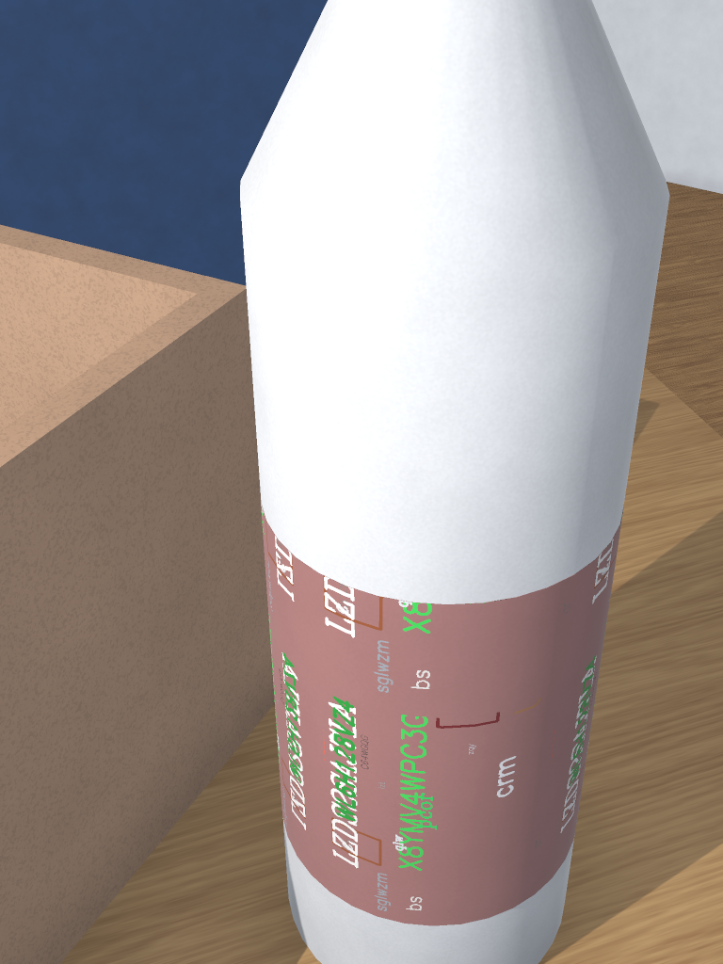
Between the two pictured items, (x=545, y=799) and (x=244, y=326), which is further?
(x=244, y=326)

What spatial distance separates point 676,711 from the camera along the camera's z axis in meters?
0.44

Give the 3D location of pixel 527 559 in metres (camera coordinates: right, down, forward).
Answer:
(0.035, 0.016, 0.255)

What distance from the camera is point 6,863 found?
0.32 m

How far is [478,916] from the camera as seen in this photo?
1.067ft

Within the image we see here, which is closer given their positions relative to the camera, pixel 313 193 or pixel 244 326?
pixel 313 193

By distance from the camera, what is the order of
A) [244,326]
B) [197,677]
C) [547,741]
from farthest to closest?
1. [197,677]
2. [244,326]
3. [547,741]

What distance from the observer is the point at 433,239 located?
8.39 inches

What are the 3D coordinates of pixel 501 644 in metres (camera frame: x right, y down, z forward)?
(0.031, 0.036, 0.267)

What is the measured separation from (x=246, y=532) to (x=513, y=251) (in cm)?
19.6

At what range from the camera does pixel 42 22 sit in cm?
210.1

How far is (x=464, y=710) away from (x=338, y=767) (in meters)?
0.04

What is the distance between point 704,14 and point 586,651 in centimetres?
304.1

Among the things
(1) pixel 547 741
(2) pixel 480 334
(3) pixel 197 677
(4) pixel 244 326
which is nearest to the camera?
(2) pixel 480 334

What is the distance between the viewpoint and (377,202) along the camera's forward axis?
215 mm

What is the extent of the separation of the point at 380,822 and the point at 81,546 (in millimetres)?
104

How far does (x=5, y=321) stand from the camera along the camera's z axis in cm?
39.4

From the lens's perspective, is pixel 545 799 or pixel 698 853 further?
pixel 698 853

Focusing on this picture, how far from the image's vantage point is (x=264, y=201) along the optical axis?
0.761 ft

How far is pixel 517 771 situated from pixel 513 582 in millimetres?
63

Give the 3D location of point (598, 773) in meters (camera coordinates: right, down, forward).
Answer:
(0.082, 0.101, 0.419)

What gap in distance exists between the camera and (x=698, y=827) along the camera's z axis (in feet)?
1.31

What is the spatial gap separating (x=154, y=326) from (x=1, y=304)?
0.284 feet
